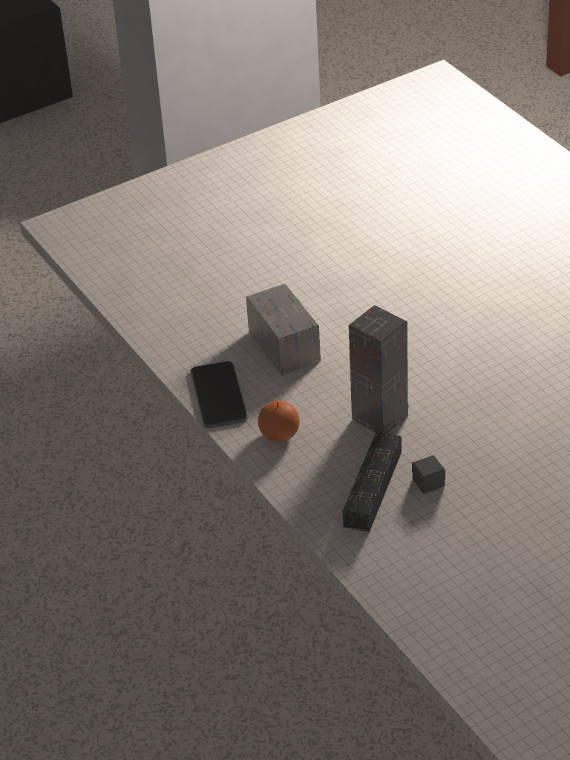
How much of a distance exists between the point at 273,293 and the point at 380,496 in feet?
1.567

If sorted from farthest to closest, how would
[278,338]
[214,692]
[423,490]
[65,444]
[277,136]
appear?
[65,444] > [277,136] > [214,692] > [278,338] > [423,490]

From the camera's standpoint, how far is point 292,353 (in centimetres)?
313.6

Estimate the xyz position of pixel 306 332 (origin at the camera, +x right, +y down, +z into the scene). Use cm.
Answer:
(3.6, -8.1, 312.1)

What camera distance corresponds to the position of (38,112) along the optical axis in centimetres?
497.7

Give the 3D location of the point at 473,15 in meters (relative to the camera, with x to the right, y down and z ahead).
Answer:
(0.536, -1.033, 5.242)

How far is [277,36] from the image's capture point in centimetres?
419.8

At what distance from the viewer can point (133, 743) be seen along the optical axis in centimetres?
336.8

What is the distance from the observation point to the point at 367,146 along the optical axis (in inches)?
144.25

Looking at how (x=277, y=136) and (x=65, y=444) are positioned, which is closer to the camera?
(x=277, y=136)

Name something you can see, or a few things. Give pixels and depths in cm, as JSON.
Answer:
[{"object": "box", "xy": [378, 369], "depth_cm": 293.9}]

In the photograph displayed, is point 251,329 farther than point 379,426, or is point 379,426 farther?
point 251,329

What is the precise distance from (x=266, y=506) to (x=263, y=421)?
0.481 feet

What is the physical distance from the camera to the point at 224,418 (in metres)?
3.070

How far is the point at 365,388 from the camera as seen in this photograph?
2.990 meters

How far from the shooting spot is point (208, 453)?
12.914 ft

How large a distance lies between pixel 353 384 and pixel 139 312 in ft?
1.625

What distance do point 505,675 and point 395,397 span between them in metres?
0.552
